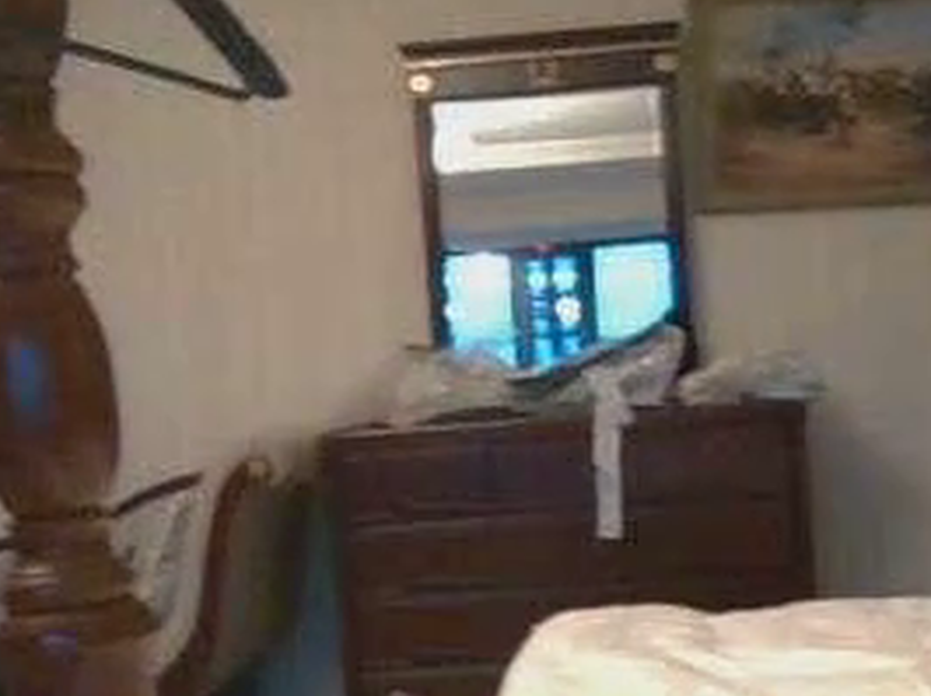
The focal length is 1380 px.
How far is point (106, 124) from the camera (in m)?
3.799
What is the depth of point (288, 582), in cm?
358.4
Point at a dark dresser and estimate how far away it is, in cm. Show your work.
Location: (467, 540)
Edge pixels: (341, 589), (811, 536)
Size in the image = sqrt((811 - 341)^2 + (589 - 536)^2) = 473 px
Real size ≈ 114.5 cm
Depth = focal length * real size / size in the image = 1380 * 114.5 / 473 = 334.1 cm
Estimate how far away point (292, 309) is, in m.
3.817
